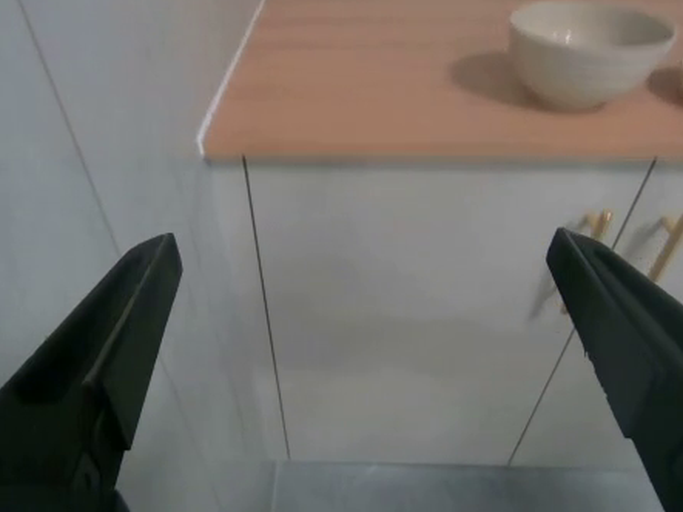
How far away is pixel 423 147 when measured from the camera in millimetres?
440

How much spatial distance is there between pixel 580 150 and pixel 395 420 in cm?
52.0

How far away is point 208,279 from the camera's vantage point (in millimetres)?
462

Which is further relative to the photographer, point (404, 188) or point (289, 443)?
point (289, 443)

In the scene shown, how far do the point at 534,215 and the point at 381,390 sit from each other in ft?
1.181

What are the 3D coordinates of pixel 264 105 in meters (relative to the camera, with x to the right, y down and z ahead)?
(-0.072, -0.139, 0.467)

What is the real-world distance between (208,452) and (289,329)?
195 millimetres

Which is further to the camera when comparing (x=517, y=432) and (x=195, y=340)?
(x=517, y=432)

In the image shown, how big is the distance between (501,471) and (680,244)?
637mm

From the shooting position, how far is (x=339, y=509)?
0.950 meters

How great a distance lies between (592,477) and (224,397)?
82.3 cm

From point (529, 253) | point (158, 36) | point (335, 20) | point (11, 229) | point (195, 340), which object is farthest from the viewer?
point (335, 20)

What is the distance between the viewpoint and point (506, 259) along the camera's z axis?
1.815 ft

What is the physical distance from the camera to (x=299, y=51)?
23.13 inches

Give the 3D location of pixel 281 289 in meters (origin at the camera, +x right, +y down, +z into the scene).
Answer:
(-0.070, 0.039, 0.578)

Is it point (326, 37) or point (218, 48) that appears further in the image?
point (326, 37)

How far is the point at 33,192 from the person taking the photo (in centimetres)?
20.4

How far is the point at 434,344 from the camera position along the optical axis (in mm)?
661

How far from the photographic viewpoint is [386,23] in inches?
27.21

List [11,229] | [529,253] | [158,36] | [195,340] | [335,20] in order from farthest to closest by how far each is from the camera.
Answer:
1. [335,20]
2. [529,253]
3. [195,340]
4. [158,36]
5. [11,229]

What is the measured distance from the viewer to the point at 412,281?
57.5 cm

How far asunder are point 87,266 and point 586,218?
0.463 meters

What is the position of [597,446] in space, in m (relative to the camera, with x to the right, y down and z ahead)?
(0.446, 0.333, 0.866)
